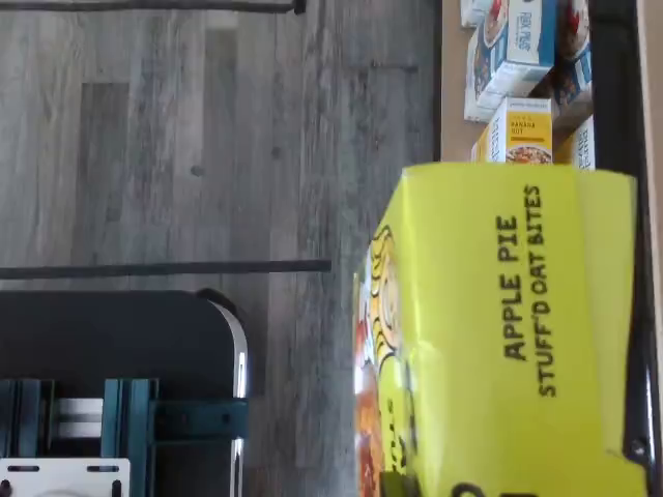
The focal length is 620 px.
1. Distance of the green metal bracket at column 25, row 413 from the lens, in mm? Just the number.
614
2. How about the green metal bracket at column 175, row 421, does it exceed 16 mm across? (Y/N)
Y
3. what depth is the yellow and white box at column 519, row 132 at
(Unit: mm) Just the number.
783
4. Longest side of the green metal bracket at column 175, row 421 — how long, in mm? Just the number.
90
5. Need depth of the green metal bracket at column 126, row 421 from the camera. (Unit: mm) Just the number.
611
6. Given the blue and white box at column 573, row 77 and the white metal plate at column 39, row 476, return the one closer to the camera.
white metal plate
